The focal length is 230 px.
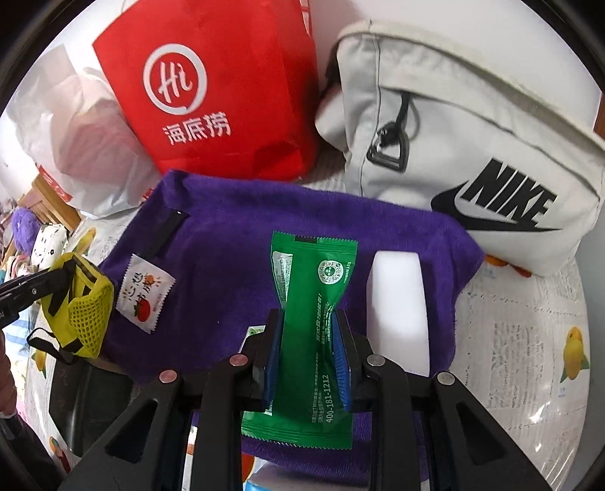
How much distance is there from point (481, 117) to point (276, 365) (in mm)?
201

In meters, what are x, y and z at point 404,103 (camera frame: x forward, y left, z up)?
(0.133, -0.072, 0.113)

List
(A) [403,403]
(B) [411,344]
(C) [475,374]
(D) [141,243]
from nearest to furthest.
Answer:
(A) [403,403] → (B) [411,344] → (C) [475,374] → (D) [141,243]

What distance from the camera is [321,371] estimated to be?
0.10m

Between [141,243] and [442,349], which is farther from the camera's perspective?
[141,243]

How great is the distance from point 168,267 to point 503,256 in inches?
13.22

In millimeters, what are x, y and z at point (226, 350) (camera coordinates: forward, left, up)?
(166, 64, -74)

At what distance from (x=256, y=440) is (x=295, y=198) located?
196 millimetres

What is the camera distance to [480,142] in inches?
4.64

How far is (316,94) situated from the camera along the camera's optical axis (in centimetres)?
21.5

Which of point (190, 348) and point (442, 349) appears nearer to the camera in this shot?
point (442, 349)

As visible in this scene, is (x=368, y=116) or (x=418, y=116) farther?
(x=368, y=116)

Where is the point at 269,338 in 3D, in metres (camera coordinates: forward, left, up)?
(0.094, 0.016, -0.035)

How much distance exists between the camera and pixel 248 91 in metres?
0.16

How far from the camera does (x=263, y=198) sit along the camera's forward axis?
0.727ft

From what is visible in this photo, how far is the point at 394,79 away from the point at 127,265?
31.0cm

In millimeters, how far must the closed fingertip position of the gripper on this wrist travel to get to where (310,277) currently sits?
25

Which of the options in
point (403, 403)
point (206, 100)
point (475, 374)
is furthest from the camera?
point (206, 100)

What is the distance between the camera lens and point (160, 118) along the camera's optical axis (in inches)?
7.53

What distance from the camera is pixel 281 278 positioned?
0.13 metres

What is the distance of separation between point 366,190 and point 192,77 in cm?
19.8

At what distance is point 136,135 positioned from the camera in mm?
218

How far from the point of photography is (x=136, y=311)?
0.18 m

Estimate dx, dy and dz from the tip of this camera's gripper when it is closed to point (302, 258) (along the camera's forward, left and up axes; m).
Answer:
(0.009, 0.004, 0.035)

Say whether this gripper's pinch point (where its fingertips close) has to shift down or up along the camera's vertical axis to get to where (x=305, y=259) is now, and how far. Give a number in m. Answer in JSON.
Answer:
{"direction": "up", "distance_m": 0.035}

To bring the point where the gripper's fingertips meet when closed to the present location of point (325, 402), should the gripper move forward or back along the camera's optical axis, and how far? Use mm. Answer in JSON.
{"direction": "back", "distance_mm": 35}

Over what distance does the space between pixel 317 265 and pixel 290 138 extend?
0.460ft
